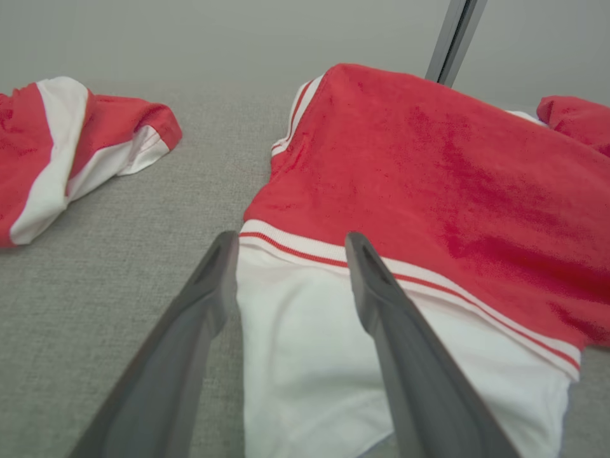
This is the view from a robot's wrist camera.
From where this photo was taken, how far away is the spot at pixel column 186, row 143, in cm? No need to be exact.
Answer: 24 cm from the camera.
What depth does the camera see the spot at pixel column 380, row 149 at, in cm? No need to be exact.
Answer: The camera is 20 cm from the spot at pixel column 380, row 149.
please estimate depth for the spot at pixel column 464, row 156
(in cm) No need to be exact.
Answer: Around 18 cm.
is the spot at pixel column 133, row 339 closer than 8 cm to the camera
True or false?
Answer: false
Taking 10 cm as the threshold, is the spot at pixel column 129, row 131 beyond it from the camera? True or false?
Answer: true
